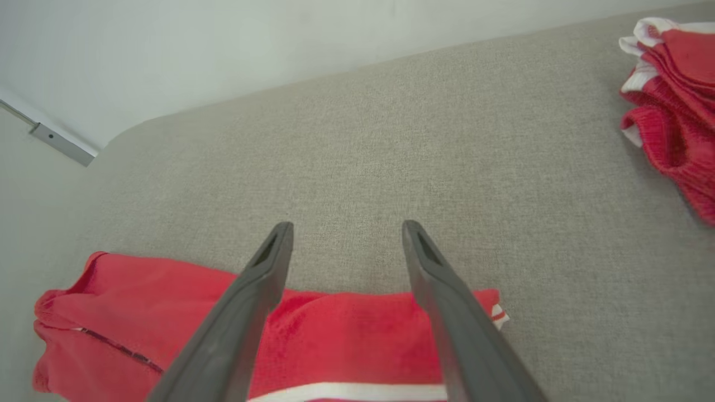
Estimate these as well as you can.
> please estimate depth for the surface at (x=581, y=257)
16 cm or so.
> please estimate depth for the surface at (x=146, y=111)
71 cm or so.
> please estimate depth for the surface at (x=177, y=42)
52 cm or so.
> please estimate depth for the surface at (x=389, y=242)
20 cm or so.
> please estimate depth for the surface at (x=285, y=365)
16 cm or so.
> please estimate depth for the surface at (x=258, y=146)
31 cm or so.
